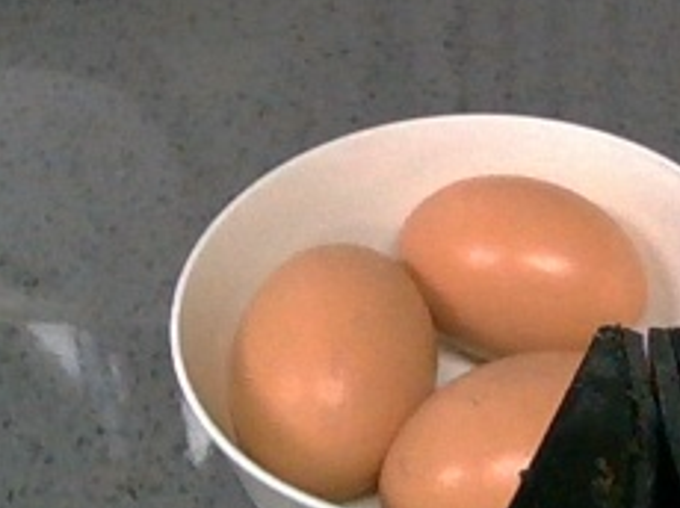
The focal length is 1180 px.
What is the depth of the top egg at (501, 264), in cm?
25.4
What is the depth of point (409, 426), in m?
0.214
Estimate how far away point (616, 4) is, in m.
0.432
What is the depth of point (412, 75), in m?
0.389
